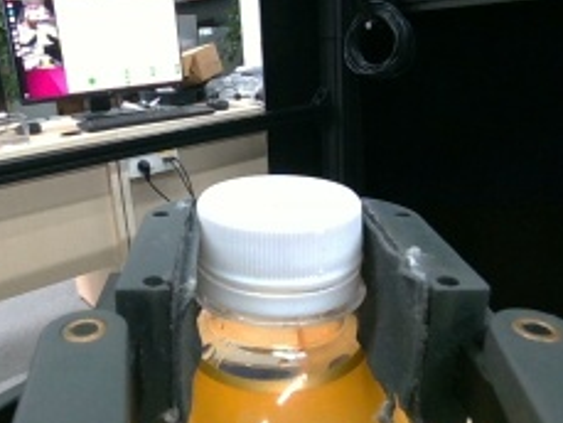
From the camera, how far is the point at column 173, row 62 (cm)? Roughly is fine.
191
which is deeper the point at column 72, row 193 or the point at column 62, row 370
point at column 72, row 193
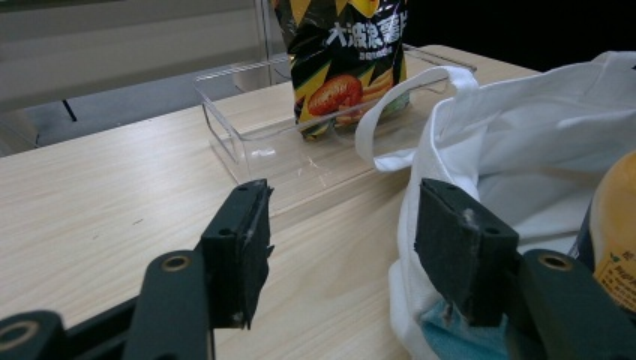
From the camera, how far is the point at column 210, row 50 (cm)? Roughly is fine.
152
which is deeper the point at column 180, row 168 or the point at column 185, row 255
point at column 180, row 168
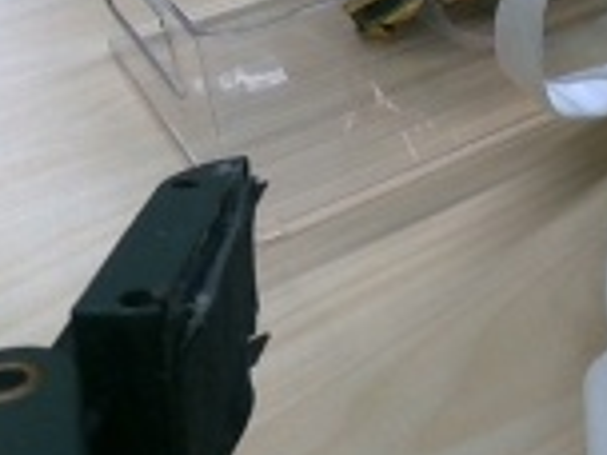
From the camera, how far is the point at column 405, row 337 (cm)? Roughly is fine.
25
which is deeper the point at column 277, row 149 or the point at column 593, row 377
point at column 277, row 149
